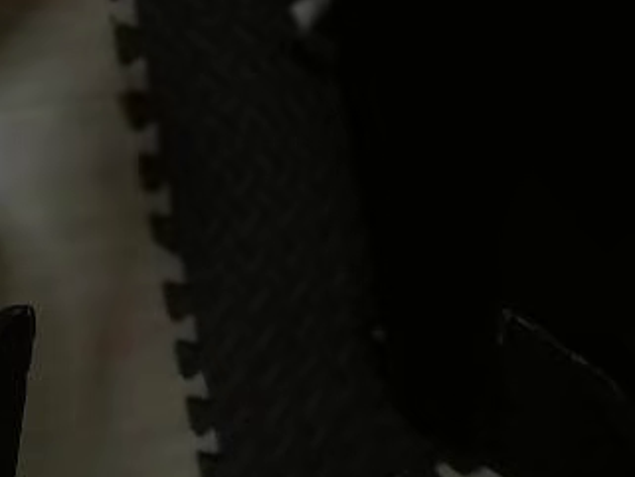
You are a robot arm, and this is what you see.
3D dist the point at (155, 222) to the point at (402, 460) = 32.6 cm
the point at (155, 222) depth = 65.8 cm
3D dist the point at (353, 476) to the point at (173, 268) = 25.9 cm
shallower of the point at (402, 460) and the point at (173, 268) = the point at (173, 268)
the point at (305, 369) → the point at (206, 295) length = 11.4 cm
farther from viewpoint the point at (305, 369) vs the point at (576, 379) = the point at (305, 369)
